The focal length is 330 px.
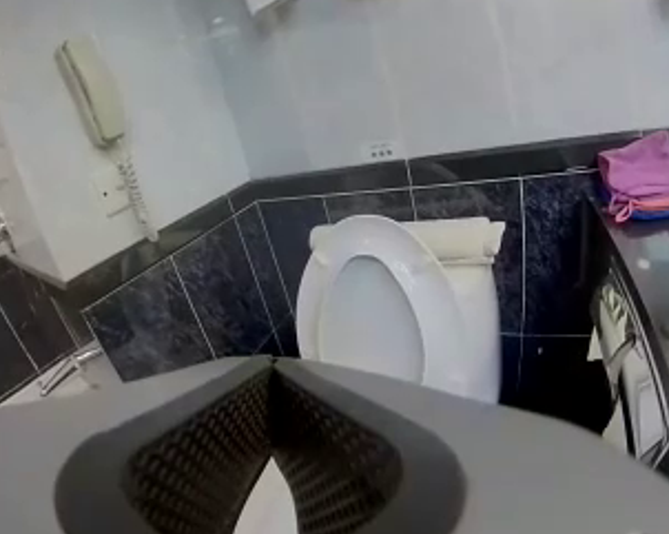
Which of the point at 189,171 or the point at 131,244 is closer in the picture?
the point at 131,244

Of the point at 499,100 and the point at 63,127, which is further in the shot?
the point at 499,100

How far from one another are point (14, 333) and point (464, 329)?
1418 mm

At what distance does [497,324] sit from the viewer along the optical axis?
29.28 inches

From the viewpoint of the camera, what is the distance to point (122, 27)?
512 mm

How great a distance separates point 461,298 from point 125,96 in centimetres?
79.9

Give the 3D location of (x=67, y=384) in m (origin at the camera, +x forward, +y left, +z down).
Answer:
(0.902, 0.848, 0.436)

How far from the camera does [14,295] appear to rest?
0.908 metres

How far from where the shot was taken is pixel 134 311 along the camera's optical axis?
642 millimetres

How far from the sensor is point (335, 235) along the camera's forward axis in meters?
0.658

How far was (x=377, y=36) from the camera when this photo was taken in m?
0.584

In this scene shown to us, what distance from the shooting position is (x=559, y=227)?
25.84 inches

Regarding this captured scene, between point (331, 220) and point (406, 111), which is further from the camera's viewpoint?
point (331, 220)

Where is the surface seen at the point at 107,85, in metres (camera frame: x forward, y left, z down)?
(0.466, 0.417, -0.324)

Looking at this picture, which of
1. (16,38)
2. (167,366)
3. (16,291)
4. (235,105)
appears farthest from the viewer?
(16,291)

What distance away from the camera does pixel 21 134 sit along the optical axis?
391 millimetres

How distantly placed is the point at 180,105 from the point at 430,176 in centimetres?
61.4

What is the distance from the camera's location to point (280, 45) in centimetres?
66.8

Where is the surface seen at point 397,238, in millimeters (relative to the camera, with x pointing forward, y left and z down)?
(600, -112, -49)

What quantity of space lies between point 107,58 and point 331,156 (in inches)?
22.14

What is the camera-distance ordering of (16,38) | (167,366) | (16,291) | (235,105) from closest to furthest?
(16,38) → (167,366) → (235,105) → (16,291)

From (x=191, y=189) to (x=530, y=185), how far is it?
0.756 metres

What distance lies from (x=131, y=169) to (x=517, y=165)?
77.0cm
